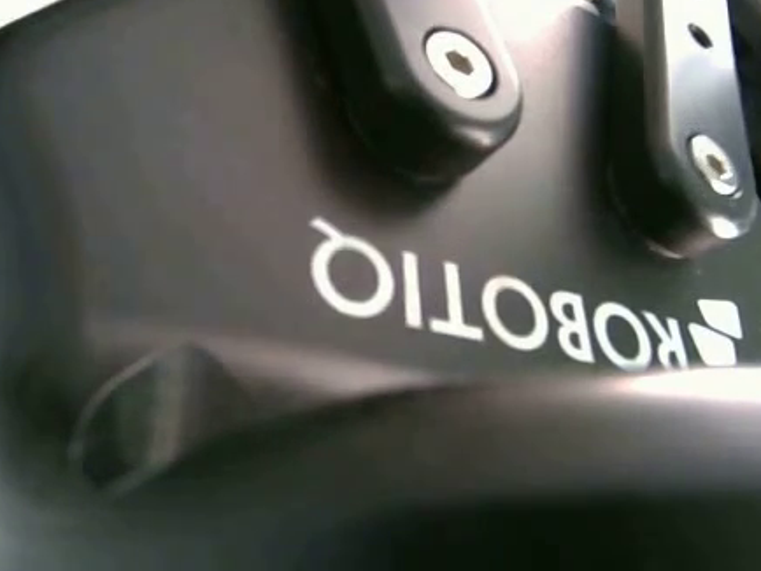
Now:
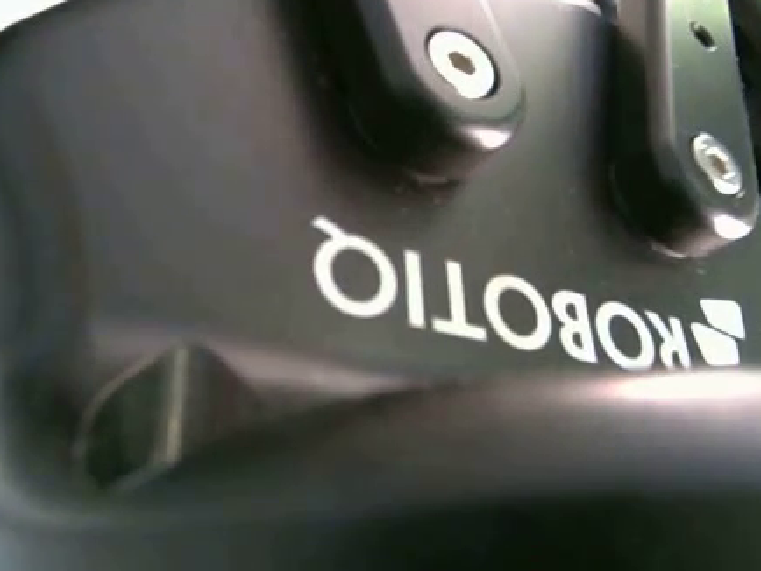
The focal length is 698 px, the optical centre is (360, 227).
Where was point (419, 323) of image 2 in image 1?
moved
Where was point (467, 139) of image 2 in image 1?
moved
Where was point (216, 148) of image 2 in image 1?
moved
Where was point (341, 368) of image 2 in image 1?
moved
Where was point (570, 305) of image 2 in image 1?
moved
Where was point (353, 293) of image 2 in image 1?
moved
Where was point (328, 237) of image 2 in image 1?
moved
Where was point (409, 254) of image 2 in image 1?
moved
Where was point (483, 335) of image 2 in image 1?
moved
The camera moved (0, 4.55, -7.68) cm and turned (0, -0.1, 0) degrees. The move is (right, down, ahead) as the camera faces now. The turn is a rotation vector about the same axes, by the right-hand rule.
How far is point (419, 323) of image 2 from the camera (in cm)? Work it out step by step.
Match in image 1: it moved, so can't triangulate
Estimated depth ≈ 7.5 cm
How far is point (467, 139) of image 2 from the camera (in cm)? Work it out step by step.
Match in image 1: it moved, so can't triangulate
Estimated depth ≈ 7.9 cm
